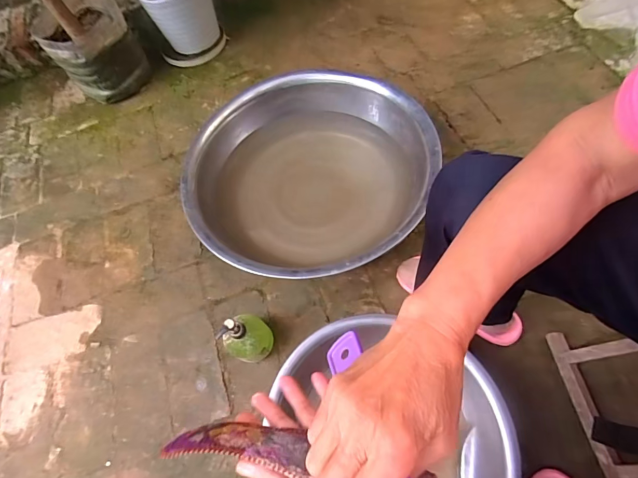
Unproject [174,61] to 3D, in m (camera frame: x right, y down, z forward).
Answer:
(-0.464, -0.567, 1.169)

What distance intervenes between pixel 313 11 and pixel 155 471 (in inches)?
52.78

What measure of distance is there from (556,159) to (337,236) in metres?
0.55

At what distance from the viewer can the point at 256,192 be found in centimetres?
88.4

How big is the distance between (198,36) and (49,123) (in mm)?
531

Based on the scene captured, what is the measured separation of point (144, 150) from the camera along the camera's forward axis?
103.6cm

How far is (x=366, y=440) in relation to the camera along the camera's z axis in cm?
22.7

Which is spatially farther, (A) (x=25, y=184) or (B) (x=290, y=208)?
(A) (x=25, y=184)

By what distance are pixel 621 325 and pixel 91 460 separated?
882 mm

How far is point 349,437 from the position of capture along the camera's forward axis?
0.756 feet

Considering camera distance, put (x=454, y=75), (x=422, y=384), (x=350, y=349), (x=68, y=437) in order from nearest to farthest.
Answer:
(x=422, y=384), (x=350, y=349), (x=68, y=437), (x=454, y=75)

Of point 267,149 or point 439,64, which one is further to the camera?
point 439,64

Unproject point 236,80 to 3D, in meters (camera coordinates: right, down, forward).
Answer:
(-0.251, -0.482, 1.113)

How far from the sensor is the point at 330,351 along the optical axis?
1.125ft

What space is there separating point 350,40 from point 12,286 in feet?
3.74

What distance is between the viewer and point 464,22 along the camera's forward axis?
1110 millimetres

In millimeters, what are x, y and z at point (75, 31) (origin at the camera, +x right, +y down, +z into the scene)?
(-677, -575, 1009)

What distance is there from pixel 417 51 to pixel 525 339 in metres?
0.83

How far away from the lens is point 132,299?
2.754ft

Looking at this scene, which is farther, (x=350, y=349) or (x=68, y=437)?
(x=68, y=437)

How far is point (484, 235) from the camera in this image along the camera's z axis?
30.1 cm

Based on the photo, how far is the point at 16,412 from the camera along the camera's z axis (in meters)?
0.74

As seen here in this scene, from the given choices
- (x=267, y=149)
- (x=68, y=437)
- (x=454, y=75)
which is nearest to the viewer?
(x=68, y=437)
